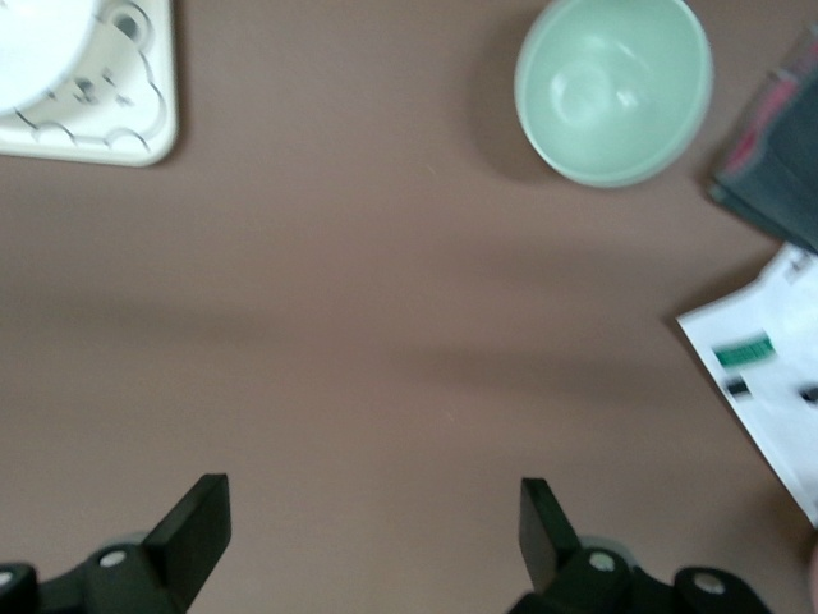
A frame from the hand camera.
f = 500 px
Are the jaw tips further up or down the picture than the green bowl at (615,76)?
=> down
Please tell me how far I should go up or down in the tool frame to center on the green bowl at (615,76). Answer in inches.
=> up by 8.0 inches
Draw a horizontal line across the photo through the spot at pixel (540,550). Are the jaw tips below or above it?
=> above
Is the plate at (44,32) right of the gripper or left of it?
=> left
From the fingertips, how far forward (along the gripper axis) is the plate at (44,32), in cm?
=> around 22.5 centimeters
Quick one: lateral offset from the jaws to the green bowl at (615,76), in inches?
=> right by 6.2 inches
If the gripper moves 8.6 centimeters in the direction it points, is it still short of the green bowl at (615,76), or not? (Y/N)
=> Y
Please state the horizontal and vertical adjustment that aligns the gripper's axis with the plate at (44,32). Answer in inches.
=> left by 10.0 inches, up by 9.3 inches
